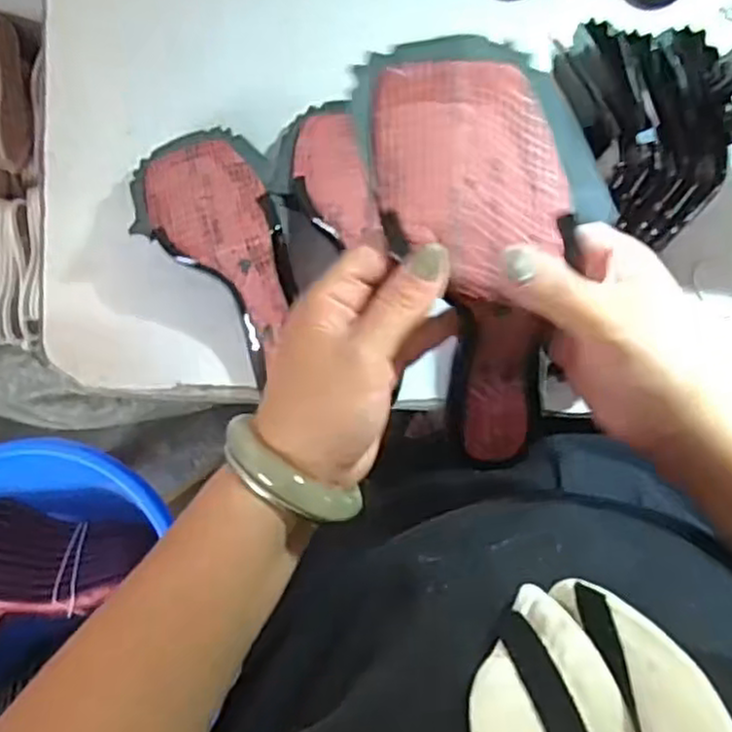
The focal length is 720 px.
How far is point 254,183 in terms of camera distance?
504mm

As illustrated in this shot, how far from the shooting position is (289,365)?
1.018ft

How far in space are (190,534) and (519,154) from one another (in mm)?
220

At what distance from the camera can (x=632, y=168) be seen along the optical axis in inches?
18.00

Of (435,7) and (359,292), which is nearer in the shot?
(359,292)

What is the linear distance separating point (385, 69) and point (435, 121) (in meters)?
0.03

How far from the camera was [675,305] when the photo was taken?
0.54m

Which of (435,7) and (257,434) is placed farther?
(435,7)

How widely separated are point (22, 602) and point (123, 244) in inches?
14.96

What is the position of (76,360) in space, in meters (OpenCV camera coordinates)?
(-0.227, -0.005, 0.571)

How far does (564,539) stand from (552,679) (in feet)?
0.40

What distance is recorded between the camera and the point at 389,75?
12.55 inches

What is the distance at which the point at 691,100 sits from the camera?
1.435 feet

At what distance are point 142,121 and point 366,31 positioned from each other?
18.5 cm

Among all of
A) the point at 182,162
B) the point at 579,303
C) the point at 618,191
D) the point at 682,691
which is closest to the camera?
the point at 682,691

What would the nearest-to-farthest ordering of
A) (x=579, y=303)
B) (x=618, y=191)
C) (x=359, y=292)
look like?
(x=579, y=303) < (x=359, y=292) < (x=618, y=191)

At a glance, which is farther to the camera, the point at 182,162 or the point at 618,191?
the point at 182,162

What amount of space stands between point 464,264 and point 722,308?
30.6 centimetres

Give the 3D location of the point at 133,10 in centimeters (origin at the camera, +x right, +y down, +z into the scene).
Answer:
(-17.4, -26.7, 54.9)

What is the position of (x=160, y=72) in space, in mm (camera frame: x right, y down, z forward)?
(-157, -225, 561)

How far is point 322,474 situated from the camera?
0.31 meters

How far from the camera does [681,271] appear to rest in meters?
0.53

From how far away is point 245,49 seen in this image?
0.56m
